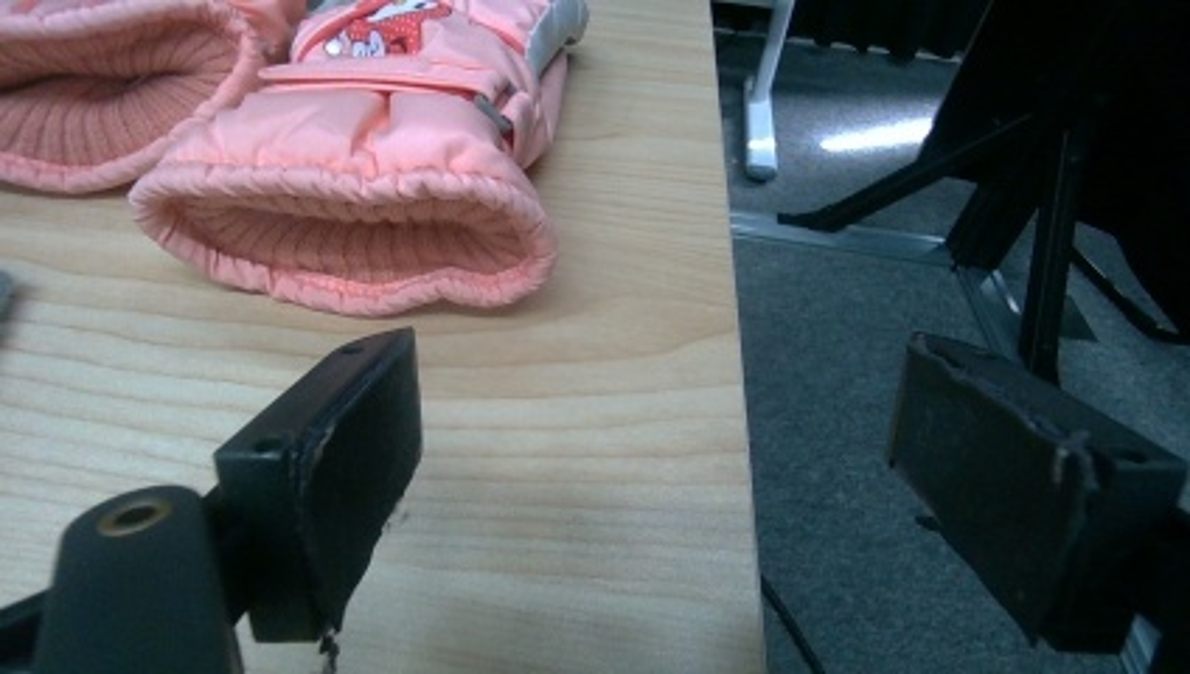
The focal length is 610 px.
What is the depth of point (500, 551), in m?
0.124
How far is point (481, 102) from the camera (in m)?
0.162
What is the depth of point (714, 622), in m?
0.118
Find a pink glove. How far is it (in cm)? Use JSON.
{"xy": [343, 197], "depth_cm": 13.8}
